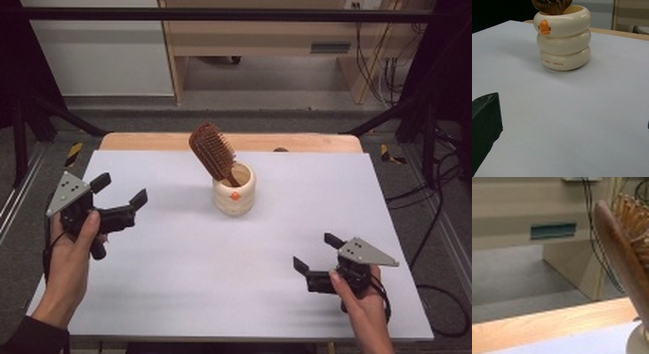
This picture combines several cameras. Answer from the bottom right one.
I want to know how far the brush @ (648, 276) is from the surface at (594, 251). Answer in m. The real-world distance between the brush @ (648, 276) and the surface at (594, 251) is approximately 1.57 m.
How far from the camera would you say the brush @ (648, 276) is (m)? From the lens, the brush @ (648, 276) is about 0.26 m away.
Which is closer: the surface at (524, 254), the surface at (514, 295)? Of the two, the surface at (524, 254) and the surface at (514, 295), the one nearest the camera is the surface at (514, 295).
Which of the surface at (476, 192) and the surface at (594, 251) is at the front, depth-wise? Of the surface at (594, 251) and the surface at (476, 192), the one nearer the lens is the surface at (476, 192).
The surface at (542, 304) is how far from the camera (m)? The surface at (542, 304) has a depth from the camera of 1.82 m.
